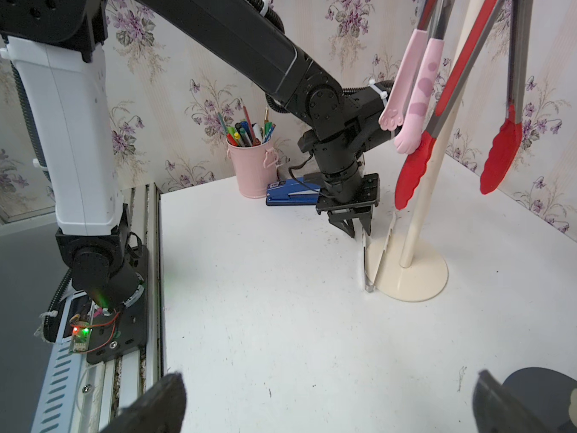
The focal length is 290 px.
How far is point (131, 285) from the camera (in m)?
0.431
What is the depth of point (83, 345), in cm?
38.6
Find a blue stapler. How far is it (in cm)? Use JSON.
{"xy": [287, 192], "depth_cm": 60.6}
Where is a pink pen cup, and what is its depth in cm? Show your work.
Location: (253, 160)
Edges: (252, 147), (254, 198)
Size in the image = √((254 − 252)² + (198 − 147)²) = 51 px
Actual size ≈ 10.7 cm
Depth = focal length × actual size / size in the image = 290 × 10.7 / 51 = 60.8 cm
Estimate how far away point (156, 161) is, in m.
0.667
